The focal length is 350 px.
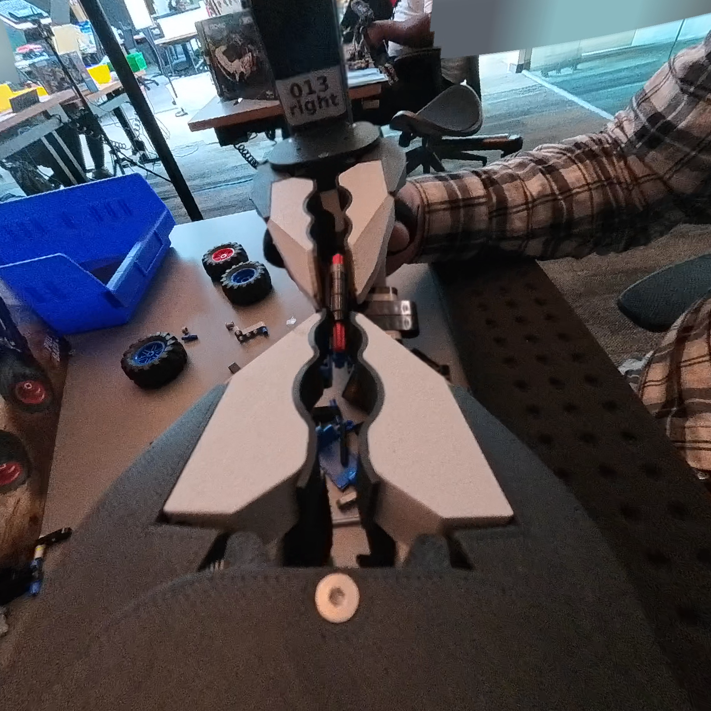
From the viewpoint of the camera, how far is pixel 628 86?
2.700m

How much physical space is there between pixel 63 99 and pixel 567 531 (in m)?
3.148

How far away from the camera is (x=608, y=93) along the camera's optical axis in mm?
2664

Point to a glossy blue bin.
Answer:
[71,251]

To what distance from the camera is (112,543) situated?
0.189 feet

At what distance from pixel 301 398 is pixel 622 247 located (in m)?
0.414

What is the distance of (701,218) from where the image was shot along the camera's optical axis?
0.337m

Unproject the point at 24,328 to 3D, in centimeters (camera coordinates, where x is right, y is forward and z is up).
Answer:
(-31.8, 32.1, 2.5)

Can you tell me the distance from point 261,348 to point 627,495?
0.292m

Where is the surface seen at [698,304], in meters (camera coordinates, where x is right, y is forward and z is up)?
(0.285, 0.308, 0.042)

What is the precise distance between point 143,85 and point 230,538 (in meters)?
5.588

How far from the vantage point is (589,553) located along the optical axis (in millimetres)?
60

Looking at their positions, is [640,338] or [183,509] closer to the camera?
[183,509]

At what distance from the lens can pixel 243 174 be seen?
278.7 cm

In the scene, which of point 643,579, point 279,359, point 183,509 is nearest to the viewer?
point 183,509

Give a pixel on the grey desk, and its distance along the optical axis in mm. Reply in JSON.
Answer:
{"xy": [111, 410], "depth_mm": 316}

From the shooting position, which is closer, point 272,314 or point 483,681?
point 483,681

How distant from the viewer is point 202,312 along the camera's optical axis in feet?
1.310

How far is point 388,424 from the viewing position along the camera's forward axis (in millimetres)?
83
